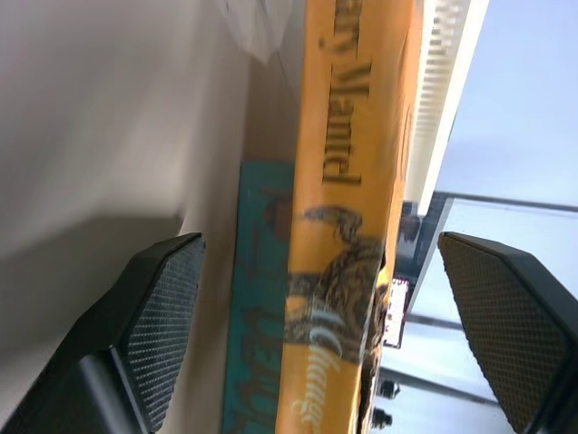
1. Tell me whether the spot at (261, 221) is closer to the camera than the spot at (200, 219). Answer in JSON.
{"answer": false}
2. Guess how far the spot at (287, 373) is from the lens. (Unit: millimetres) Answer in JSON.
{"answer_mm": 105}
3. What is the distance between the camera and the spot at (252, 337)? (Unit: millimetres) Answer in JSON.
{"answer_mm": 149}
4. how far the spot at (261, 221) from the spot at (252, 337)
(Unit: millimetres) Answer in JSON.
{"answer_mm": 49}
